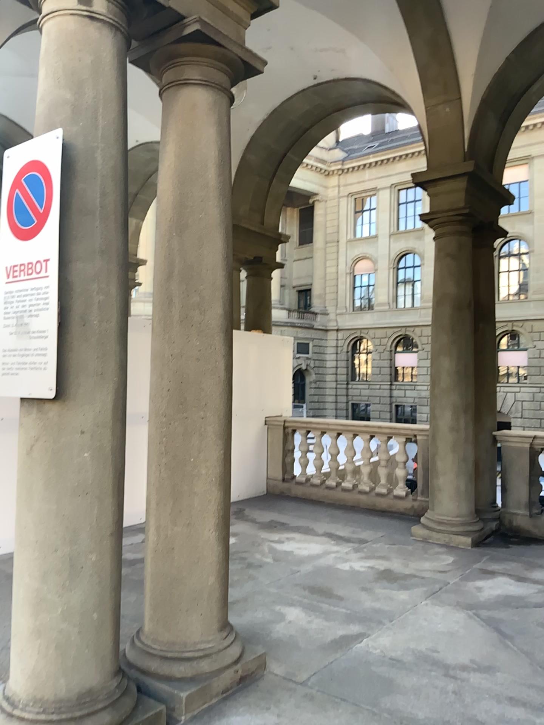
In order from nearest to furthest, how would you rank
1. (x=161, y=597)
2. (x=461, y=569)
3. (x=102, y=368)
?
(x=102, y=368) → (x=161, y=597) → (x=461, y=569)

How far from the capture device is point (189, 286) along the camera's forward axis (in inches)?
113

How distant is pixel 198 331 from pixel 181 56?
4.35 feet

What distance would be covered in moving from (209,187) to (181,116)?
387mm

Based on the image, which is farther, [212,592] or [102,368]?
[212,592]

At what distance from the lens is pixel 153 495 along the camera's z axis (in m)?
2.90

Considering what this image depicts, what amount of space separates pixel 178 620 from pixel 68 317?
1515mm

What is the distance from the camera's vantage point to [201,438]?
2.83 m

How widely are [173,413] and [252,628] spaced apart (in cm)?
143

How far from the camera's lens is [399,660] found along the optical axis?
122 inches

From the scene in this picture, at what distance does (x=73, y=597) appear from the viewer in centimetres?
229

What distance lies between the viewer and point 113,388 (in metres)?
2.40

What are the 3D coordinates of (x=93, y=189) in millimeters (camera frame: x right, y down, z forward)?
(-698, -649, 2369)

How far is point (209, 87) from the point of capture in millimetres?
2943

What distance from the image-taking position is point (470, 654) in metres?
3.19

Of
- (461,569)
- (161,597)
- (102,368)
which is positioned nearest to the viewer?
(102,368)

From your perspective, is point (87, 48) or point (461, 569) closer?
point (87, 48)

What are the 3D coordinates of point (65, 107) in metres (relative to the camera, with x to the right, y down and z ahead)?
(-0.82, -0.98, 2.39)

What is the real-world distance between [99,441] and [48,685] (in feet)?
3.04

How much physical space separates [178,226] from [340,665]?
2320 millimetres

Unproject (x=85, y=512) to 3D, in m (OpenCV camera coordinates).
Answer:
(-0.72, 0.61, 2.32)

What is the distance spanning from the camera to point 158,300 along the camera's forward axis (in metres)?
2.98
